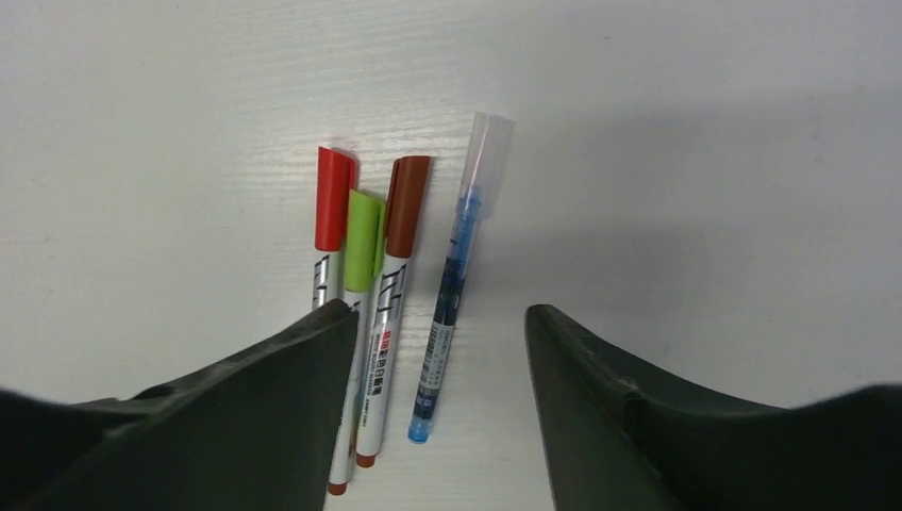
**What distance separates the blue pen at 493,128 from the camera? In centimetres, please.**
18.2 cm

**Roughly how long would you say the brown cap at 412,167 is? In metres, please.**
0.040 m

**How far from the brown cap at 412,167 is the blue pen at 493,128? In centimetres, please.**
3.6 cm

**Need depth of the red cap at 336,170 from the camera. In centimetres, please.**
18.4 cm

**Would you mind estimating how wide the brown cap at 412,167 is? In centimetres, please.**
1.4 cm

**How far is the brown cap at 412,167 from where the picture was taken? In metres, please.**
0.180 m

